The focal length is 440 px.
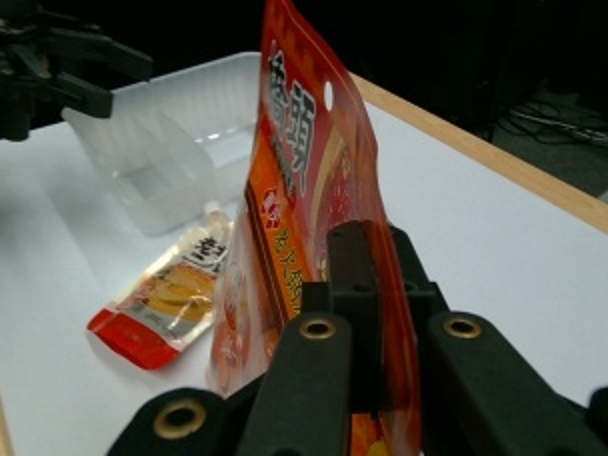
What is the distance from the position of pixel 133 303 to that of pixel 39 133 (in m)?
0.360

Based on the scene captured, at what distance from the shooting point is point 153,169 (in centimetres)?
51.9

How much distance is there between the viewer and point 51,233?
0.446 m

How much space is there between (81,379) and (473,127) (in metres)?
1.792

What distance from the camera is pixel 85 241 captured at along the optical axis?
1.433 feet

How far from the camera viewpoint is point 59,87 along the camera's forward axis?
1.099ft

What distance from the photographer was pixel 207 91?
20.67 inches

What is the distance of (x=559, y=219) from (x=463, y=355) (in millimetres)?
445

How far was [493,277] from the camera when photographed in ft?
1.257

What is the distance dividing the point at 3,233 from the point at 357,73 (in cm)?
150.0

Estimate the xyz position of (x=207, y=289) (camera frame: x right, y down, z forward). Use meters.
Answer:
(-0.079, 0.050, 0.363)

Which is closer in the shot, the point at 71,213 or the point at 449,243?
the point at 449,243

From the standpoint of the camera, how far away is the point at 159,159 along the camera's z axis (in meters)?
0.528

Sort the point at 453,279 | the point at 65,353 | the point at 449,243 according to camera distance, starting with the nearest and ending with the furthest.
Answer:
the point at 65,353 < the point at 453,279 < the point at 449,243

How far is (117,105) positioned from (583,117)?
208.5 centimetres

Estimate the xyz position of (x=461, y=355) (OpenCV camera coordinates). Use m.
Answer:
(0.023, 0.018, 0.062)

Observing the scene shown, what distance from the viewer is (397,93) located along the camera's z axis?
71.95 inches

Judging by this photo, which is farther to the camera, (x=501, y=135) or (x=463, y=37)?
(x=501, y=135)

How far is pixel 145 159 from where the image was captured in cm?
52.0

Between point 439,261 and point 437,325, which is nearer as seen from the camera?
point 437,325

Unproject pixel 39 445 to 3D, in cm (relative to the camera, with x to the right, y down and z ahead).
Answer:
(-17.4, 14.4, 29.6)

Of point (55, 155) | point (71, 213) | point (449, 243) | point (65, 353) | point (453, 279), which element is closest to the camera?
point (65, 353)

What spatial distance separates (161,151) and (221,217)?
156mm
